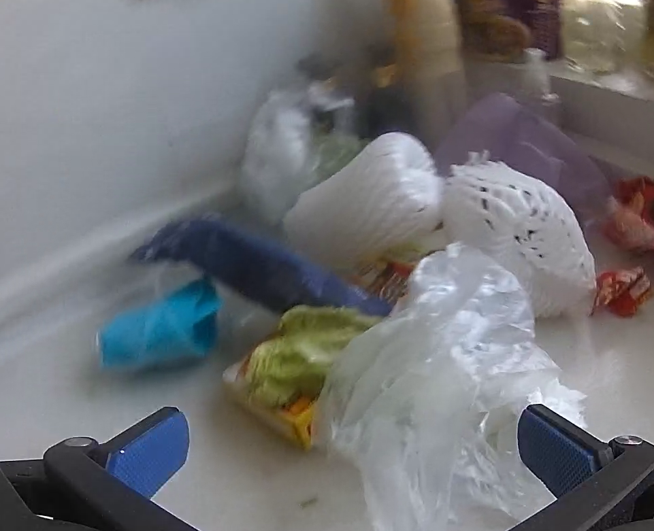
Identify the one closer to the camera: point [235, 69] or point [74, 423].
Point [74, 423], by the look of it.

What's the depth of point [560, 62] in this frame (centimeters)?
Depth: 44.2 centimeters.

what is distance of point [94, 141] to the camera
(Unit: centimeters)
About 40.8 centimeters from the camera.

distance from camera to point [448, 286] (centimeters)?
Roughly 22.1 centimeters from the viewpoint.

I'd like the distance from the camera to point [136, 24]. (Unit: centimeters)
Looks like 38.7 centimeters.

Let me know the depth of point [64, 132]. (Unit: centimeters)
39.2 centimeters from the camera.

